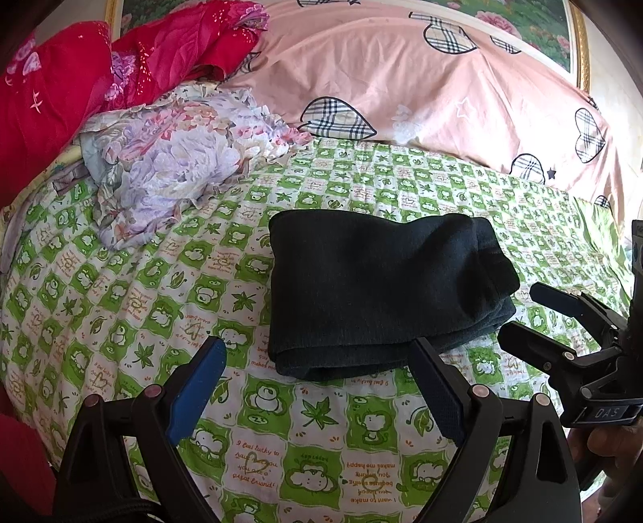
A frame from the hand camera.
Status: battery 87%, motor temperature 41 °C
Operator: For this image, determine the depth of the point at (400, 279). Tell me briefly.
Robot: Approximately 19.7 cm.
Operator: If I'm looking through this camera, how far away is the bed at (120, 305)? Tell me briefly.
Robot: The camera is 21.8 cm from the bed at (120, 305).
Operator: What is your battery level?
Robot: 87%
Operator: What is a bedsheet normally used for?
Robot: It is used to cover a mattress so that people can sleep on a clean, comfortable surface.
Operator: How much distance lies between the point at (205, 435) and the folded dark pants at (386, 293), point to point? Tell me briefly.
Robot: Straight line: 18.2 cm.
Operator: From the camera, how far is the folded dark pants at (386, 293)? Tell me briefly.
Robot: Maybe 18.7 cm.
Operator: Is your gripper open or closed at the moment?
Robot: It is open.
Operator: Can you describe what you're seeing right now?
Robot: I see a folded black garment lying on a green-and-white patterned sheet, with pink, red and floral fabrics behind it and black gripper jaws in front.
